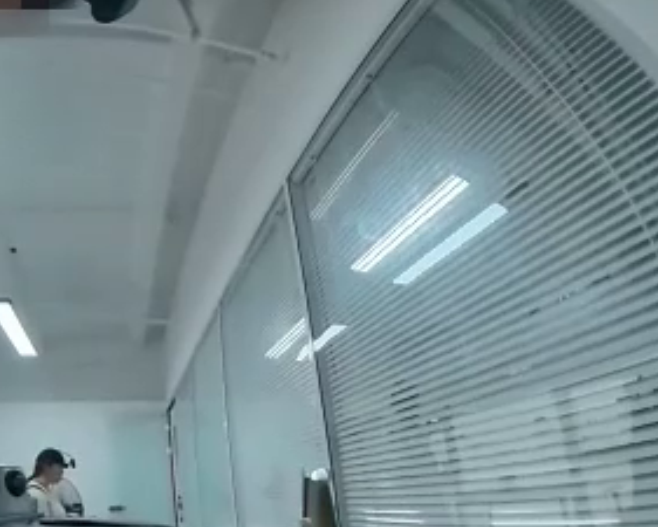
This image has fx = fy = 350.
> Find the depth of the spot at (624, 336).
about 47 cm
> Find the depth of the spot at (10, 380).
about 372 cm
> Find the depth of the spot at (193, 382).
about 303 cm
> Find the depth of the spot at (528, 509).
about 50 cm
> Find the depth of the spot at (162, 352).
about 502 cm
